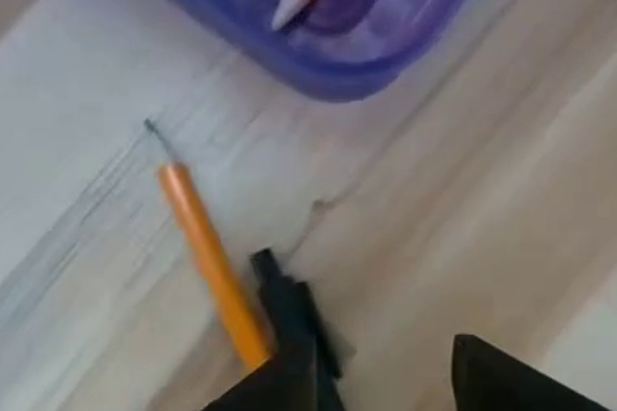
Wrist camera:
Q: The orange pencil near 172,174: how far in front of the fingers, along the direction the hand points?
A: Around 1.9 inches
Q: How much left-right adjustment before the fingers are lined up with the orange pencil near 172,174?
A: 2.2 inches to the left
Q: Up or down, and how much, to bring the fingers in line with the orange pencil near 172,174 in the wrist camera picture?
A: 1.2 inches up
